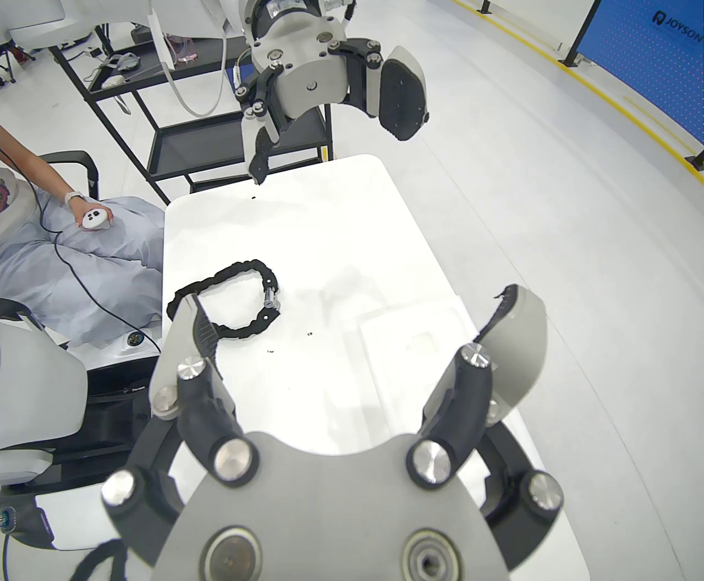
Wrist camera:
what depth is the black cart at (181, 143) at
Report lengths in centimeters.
109.3 cm.

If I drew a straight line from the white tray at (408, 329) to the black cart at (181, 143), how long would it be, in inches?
48.2 in.

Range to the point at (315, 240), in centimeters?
61.3 cm.

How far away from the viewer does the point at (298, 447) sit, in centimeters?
42.8 cm.

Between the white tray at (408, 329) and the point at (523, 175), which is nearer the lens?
The white tray at (408, 329).

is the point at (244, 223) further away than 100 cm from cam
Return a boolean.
False

